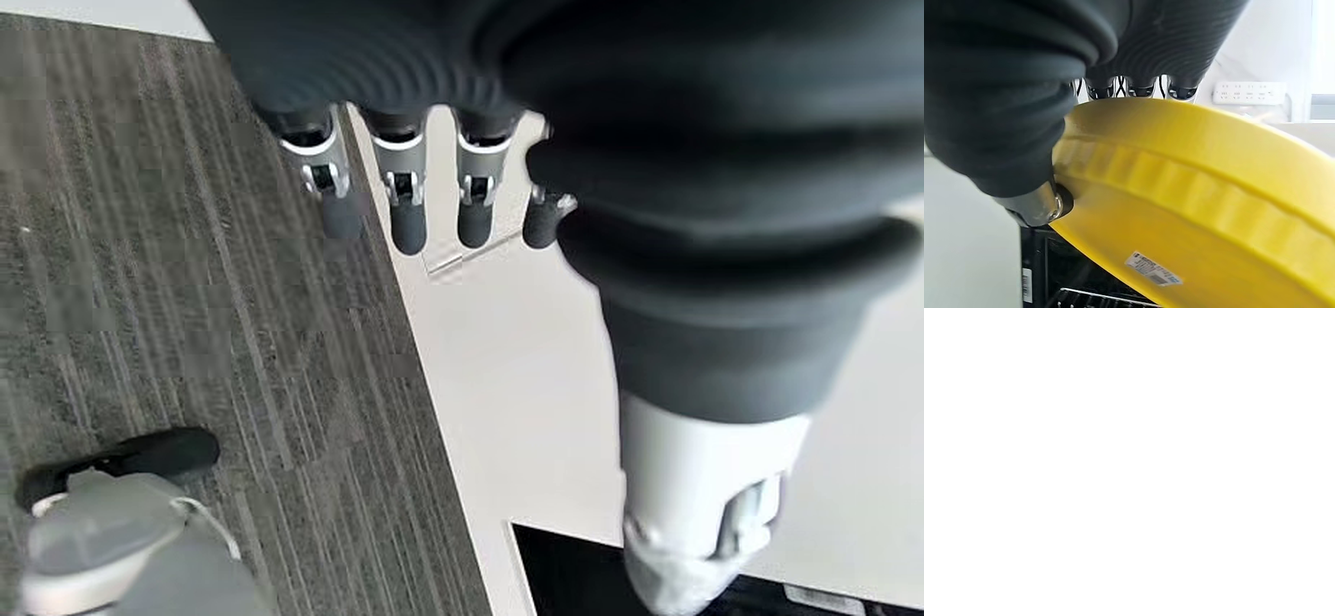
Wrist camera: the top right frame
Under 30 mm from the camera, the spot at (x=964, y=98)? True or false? false
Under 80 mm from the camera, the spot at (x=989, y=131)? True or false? true
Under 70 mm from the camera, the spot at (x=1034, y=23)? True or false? true
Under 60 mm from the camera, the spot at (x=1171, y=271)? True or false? false
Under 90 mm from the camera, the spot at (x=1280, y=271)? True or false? true
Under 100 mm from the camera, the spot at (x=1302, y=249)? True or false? true
